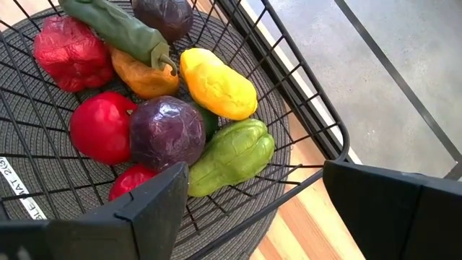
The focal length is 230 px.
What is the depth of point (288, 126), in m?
0.313
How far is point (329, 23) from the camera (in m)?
1.479
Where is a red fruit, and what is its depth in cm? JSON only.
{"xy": [99, 118], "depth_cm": 20.4}
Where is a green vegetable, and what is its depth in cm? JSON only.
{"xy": [236, 156], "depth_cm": 22.0}
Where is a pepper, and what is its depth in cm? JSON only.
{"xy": [138, 40], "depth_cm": 20.7}
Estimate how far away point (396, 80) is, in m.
1.503
